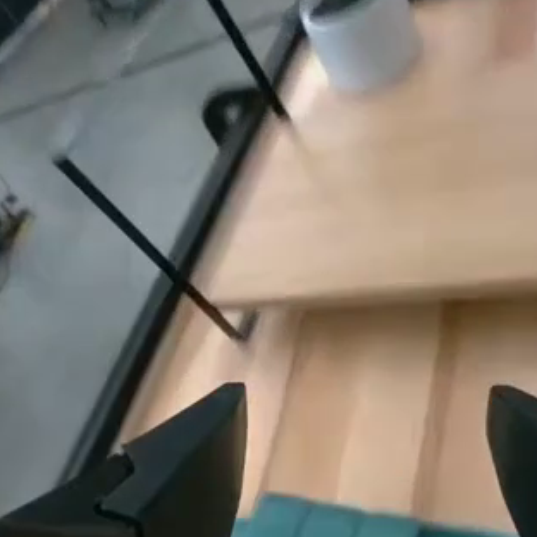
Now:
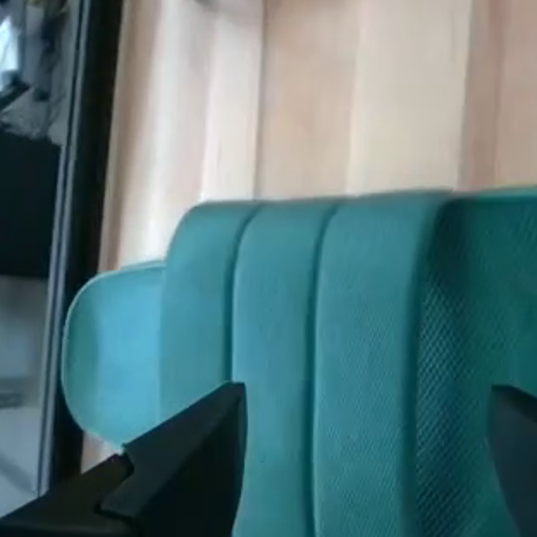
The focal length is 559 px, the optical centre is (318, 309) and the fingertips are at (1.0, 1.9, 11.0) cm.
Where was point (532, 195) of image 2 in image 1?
[462, 531]
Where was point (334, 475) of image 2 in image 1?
out of view
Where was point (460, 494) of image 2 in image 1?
out of view
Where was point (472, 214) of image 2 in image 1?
[431, 536]
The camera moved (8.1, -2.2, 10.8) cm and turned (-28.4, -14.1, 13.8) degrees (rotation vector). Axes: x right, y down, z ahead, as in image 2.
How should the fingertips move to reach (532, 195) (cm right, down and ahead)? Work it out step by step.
Same point in image 1: (462, 531)
Lens distortion: small
Corrected for the turn = (462, 531) rotated by (28.4, 14.1, -13.8) degrees = (630, 192)
Disparity in x = 630 − 532 = 98 px
Pixels from centre = 630 − 318 = 312 px
Depth = (focal length × move right − pixels from centre × move ahead) ÷ disparity = (559 × 8.1 − 312 × 10.8) ÷ 98 = (4527.9 − 3369.6) ÷ 98 = 1158.3 ÷ 98 = 11.8 cm
Right of the camera = (x − centre x) × depth ÷ focal length = (532 − 318) × 11.8 ÷ 559 = 4.5 cm
Down from the camera = (y − centre y) × depth ÷ focal length = (195 − 309) × 11.8 ÷ 559 = -2.4 cm
Offset = (right, down, depth) − fingertips = (4.5, -2.4, 11.8) − (1.0, 1.9, 11.0) = (3.5, -4.3, 0.8) cm
If I closed now, would that point be between the fingertips? no
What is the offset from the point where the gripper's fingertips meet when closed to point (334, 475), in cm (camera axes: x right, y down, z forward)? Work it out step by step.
Same point in image 1: out of view, so can't triangulate
Depth by eye ≈ 11.9 cm
Right of the camera = (x − centre x) × depth ÷ focal length = (334 − 318) × 11.9 ÷ 559 = 0.3 cm
Down from the camera = (y − centre y) × depth ÷ focal length = (475 − 309) × 11.9 ÷ 559 = 3.5 cm
Offset = (right, down, depth) − fingertips = (0.3, 3.5, 11.9) − (1.0, 1.9, 11.0) = (-0.7, 1.6, 0.9) cm
If I closed now, would that point be between the fingertips? no
